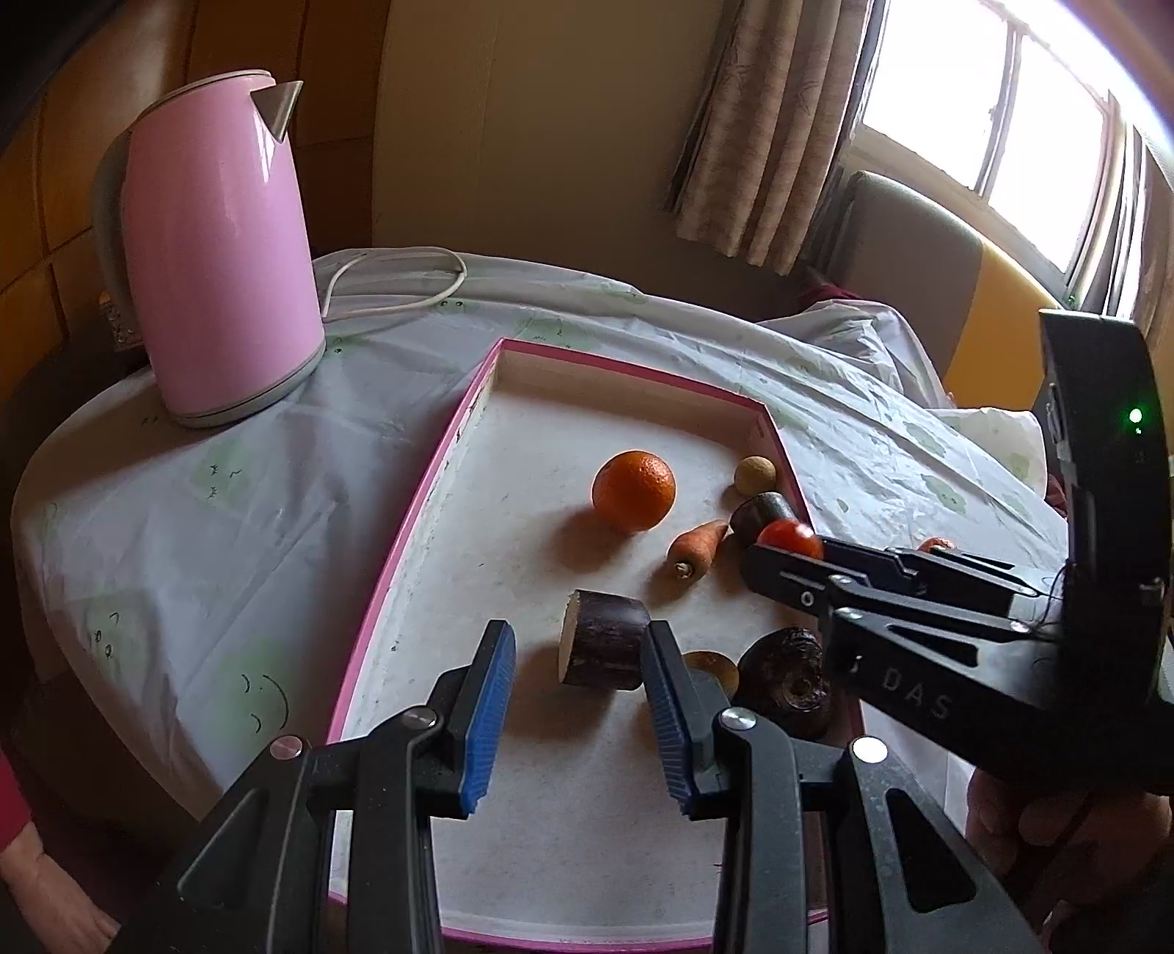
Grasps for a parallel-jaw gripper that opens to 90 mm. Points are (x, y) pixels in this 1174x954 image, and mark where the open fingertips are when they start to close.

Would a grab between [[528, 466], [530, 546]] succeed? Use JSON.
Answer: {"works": false, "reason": "misses"}

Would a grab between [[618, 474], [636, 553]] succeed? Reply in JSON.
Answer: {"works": true}

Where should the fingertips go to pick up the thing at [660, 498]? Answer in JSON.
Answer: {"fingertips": [[572, 506], [682, 515]]}

